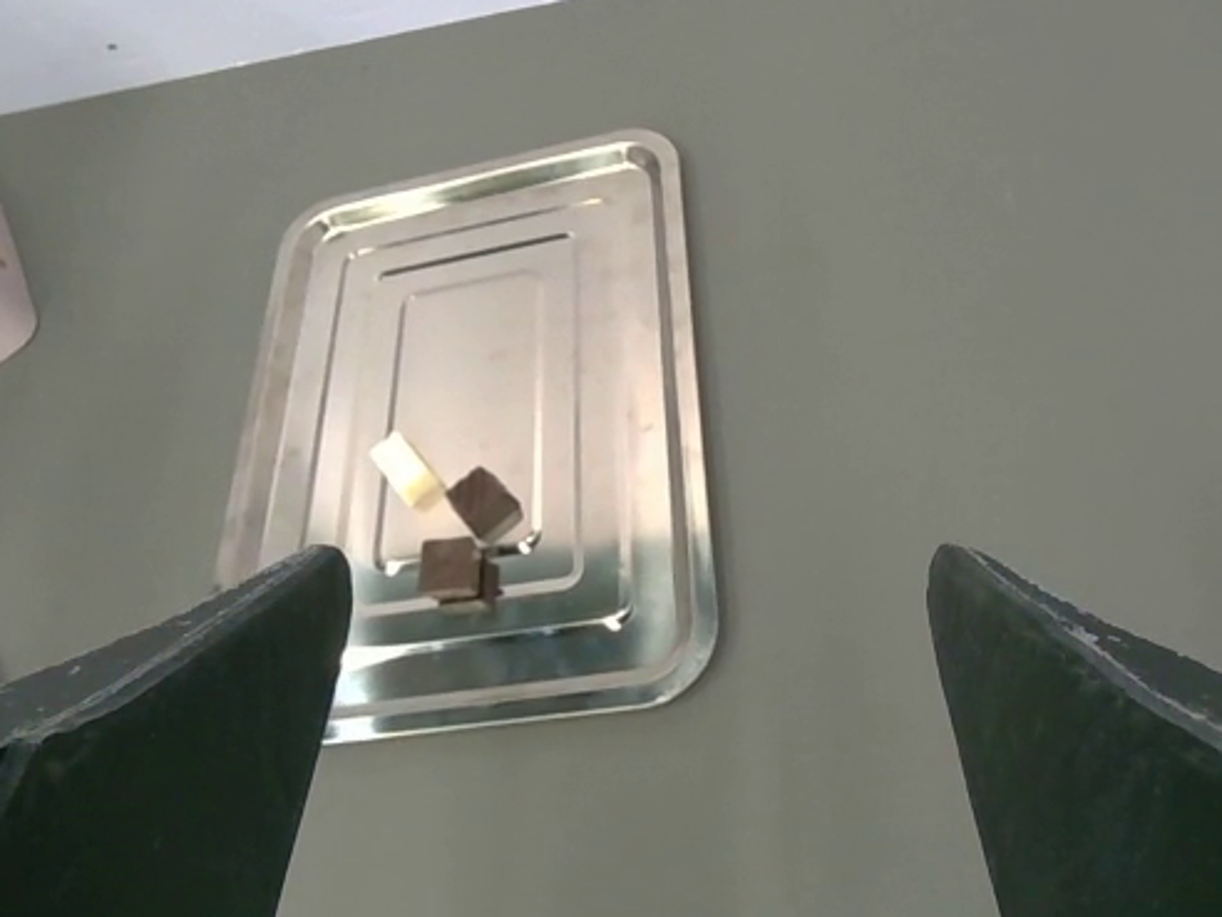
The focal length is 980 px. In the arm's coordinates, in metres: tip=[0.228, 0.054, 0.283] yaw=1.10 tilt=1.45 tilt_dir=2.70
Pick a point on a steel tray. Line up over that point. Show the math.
Steel tray: pixel (493, 311)
Going straight down, the gripper lands at: (816, 862)
Offset right in the image ≈ -0.156 m
Offset up in the image ≈ 0.296 m
Image right, in the arm's axes = (cos(yaw), sin(yaw)) = (cos(1.10), sin(1.10)) = (0.454, 0.891)
Image up, in the arm's axes = (-sin(yaw), cos(yaw)) = (-0.891, 0.454)
Move = offset right × image right + offset up × image up = -0.156 × (0.454, 0.891) + 0.296 × (-0.891, 0.454) = (-0.335, -0.005) m
Goal = tip + move = (0.228, 0.054) + (-0.335, -0.005) = (-0.107, 0.049) m
Length of the move = √((-0.335)² + (-0.005)²) = 0.335 m
Lined up before the move (within 0.02 m)? 0.335 ≥ 0.02, so no
